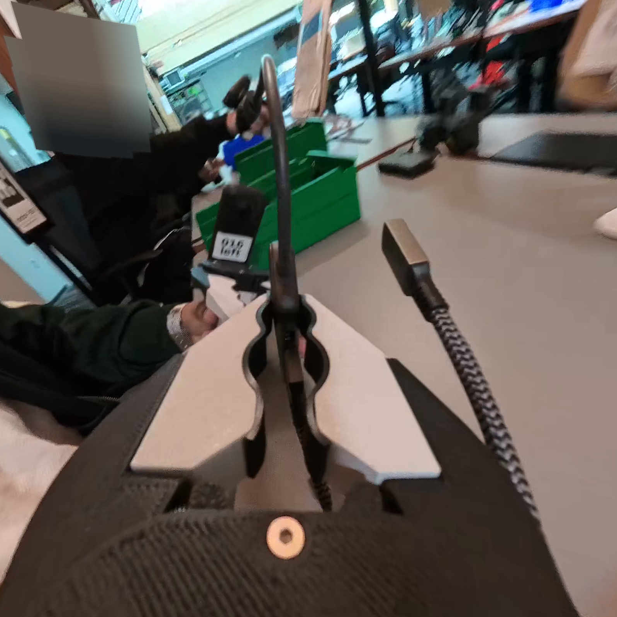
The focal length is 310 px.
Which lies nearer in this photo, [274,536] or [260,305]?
[274,536]

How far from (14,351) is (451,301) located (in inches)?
19.11

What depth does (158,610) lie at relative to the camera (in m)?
0.039

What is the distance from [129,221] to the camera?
41.37 inches

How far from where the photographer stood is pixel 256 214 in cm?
32.4

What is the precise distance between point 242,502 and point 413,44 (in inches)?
183.53

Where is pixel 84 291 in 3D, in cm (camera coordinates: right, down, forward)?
(-66.8, -4.8, 87.9)

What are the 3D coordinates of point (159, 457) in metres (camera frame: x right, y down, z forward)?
(-0.032, 0.032, 0.062)

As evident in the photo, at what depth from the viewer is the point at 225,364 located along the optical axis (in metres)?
0.089

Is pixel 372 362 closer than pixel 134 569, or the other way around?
pixel 134 569

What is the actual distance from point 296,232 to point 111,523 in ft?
1.712

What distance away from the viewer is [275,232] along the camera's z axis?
0.524 m

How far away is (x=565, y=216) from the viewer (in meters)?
0.395

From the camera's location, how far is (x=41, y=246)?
0.774 metres

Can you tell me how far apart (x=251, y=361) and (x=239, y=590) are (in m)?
0.058

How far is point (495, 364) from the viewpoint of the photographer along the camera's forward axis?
274 mm

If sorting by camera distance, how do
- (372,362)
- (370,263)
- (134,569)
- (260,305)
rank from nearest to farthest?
(134,569), (372,362), (260,305), (370,263)

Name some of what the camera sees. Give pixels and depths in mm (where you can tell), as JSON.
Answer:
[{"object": "black box", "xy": [406, 162], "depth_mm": 665}, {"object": "braided cable", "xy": [323, 494]}, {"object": "dark slim USB hub", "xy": [283, 297], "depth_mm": 123}]
